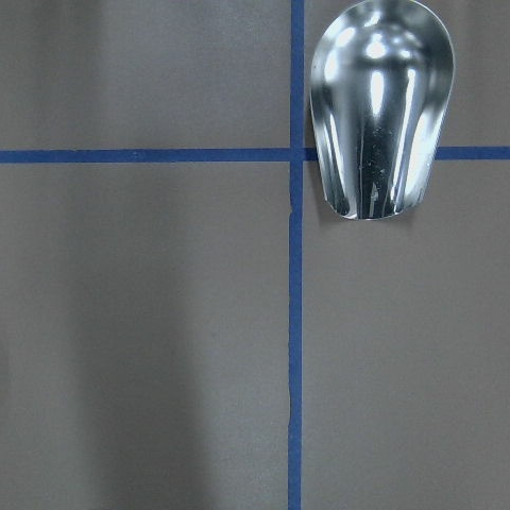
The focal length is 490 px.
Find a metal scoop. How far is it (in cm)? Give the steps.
Pixel: (381, 80)
Edge pixels: (311, 109), (445, 109)
Size in pixels = 445 - 311 = 134 px
True size ~ 9.1 cm
Distance = focal length * true size / size in pixels = 490 * 9.1 / 134 = 33.3 cm
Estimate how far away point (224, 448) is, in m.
0.378
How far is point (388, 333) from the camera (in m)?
0.372
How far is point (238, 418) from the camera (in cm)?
37.7
